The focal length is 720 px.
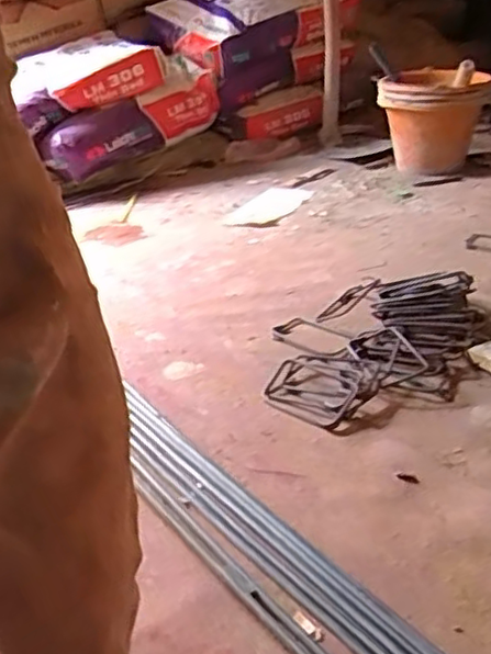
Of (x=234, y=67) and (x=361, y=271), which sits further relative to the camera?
(x=234, y=67)

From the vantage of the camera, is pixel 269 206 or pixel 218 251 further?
pixel 269 206

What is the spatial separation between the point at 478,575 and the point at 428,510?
8.6cm

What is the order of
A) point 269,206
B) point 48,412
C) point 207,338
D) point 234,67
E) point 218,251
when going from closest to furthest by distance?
point 48,412 → point 207,338 → point 218,251 → point 269,206 → point 234,67

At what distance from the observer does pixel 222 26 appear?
2.111m

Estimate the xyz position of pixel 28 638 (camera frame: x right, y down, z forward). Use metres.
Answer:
(-0.099, 0.142, 0.321)

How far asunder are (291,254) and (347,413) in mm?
599

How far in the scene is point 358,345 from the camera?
40.07 inches

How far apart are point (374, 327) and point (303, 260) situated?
1.155 feet

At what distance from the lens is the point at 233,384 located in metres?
0.965

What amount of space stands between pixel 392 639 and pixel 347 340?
526 millimetres

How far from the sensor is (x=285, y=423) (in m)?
0.883

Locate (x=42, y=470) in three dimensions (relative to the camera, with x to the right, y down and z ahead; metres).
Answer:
(-0.085, 0.060, 0.296)

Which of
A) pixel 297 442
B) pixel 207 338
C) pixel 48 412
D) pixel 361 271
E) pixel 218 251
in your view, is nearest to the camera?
pixel 48 412

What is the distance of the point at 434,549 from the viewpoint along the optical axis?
0.670 meters

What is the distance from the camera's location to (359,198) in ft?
5.653

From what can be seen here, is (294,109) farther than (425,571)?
Yes

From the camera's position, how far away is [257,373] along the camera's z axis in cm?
99.1

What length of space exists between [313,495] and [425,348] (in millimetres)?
354

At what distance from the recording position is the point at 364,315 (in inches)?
43.31

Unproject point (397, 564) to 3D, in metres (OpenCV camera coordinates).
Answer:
(0.138, 0.218, 0.652)

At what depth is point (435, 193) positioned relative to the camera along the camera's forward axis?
1.752 metres

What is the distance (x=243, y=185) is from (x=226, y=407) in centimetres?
107.3
